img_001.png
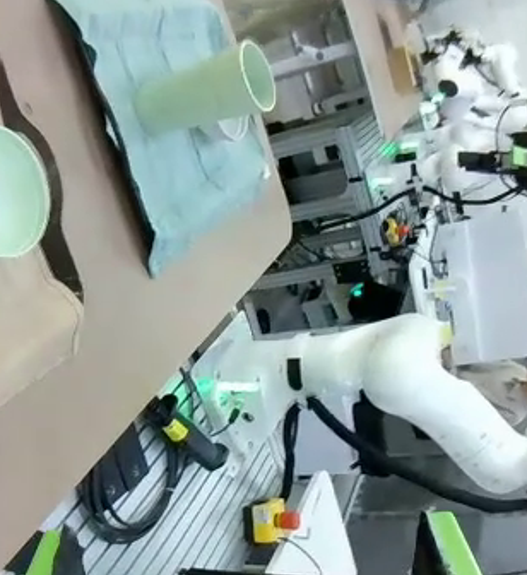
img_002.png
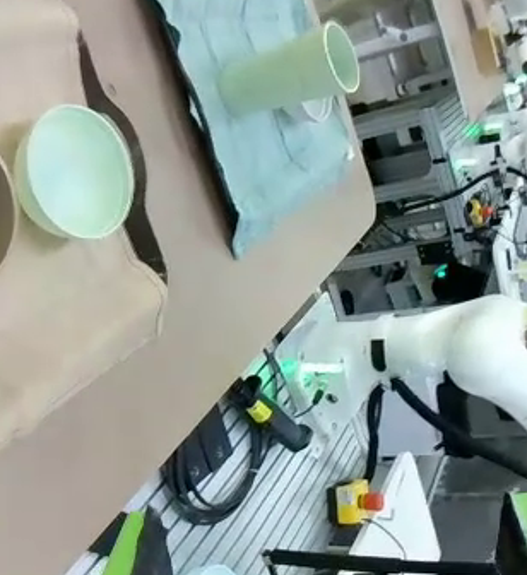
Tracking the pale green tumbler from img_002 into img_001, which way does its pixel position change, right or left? left
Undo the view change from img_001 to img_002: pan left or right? right
